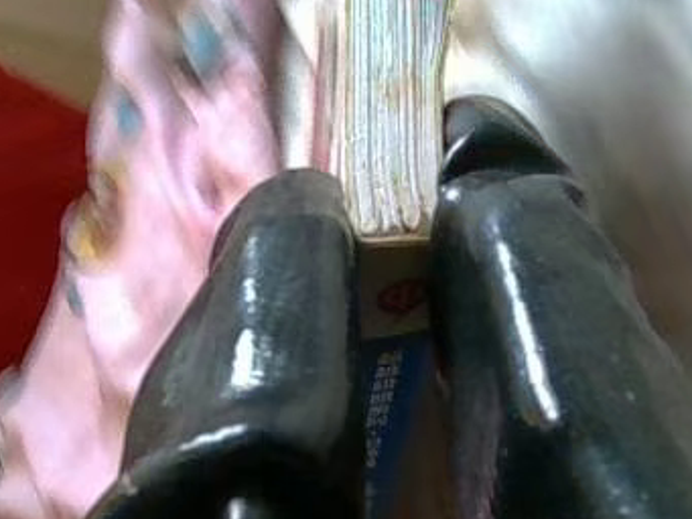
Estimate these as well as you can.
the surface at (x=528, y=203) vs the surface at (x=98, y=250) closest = surface at (x=528, y=203)
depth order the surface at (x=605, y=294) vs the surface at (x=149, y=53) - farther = surface at (x=149, y=53)
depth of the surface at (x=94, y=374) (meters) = 0.44
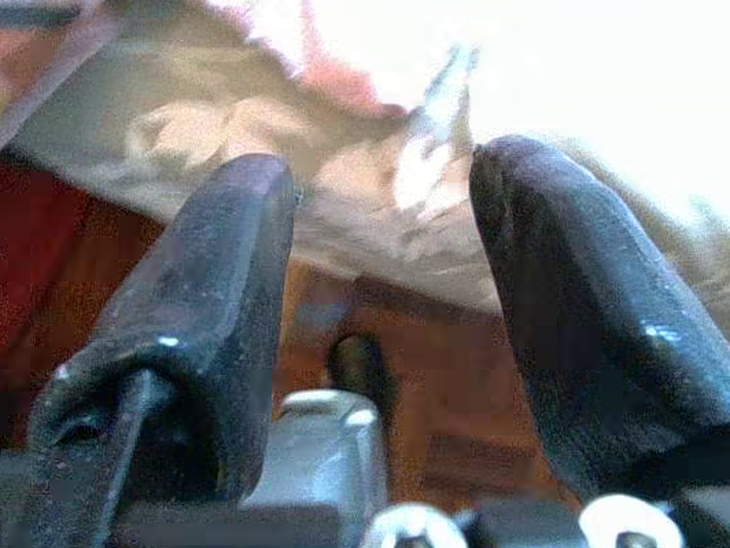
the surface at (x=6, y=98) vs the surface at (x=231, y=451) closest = surface at (x=231, y=451)
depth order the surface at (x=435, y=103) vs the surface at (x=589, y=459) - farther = surface at (x=435, y=103)
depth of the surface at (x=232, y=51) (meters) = 0.25
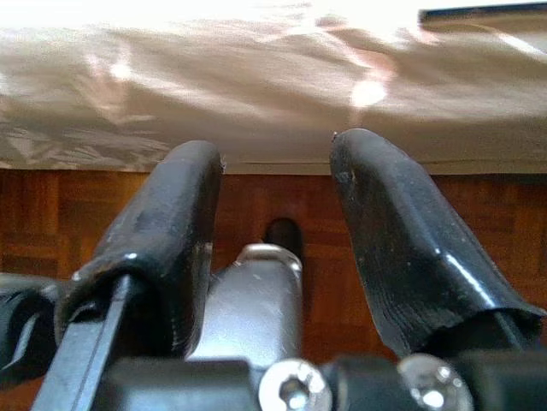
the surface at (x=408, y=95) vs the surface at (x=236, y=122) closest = surface at (x=408, y=95)
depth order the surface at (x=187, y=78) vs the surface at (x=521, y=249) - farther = surface at (x=521, y=249)
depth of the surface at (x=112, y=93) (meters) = 0.27
